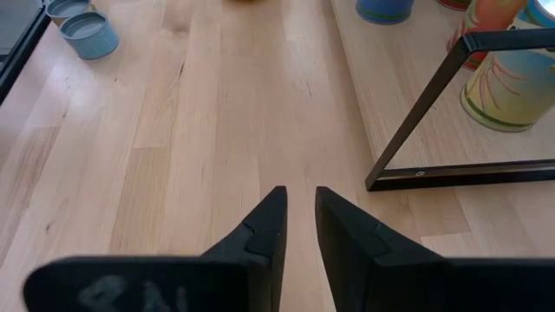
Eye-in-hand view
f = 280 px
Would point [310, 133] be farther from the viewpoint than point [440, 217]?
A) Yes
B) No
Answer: A) Yes
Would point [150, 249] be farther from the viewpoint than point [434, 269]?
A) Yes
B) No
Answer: A) Yes
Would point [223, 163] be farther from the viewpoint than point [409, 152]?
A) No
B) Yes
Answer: B) Yes
